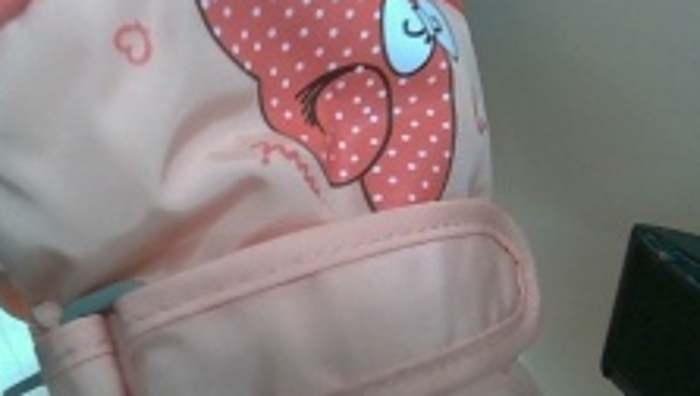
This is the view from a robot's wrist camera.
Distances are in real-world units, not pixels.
What's the spatial distance between pixel (51,218) and pixel (133,212)? A rough figure will do. -> approx 1cm
How far does pixel (26,165) sit from pixel (284,17)? A rough figure will do. -> I get 3cm.
What's the depth to pixel (95,356)? A rough figure will do. -> About 7cm.
is pixel (475,111) behind pixel (51,218) depth-wise
(Y/N) -> Y
Is pixel (447,14) farther from the camera than pixel (26,165), or is it the other way around? -> Pixel (447,14) is further.
